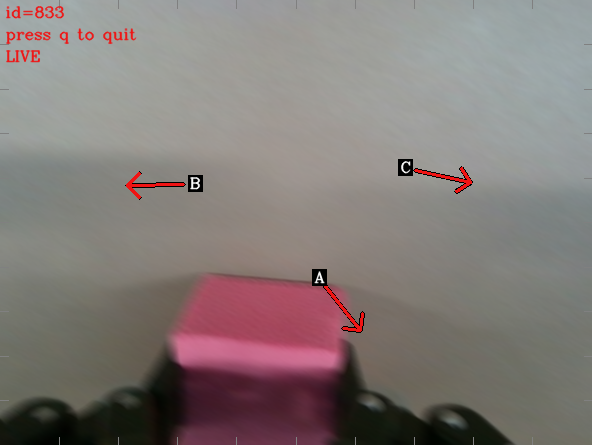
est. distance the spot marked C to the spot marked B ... 14 centimetres.
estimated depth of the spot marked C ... 18 centimetres.
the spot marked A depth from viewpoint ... 20 centimetres.
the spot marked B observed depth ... 18 centimetres.
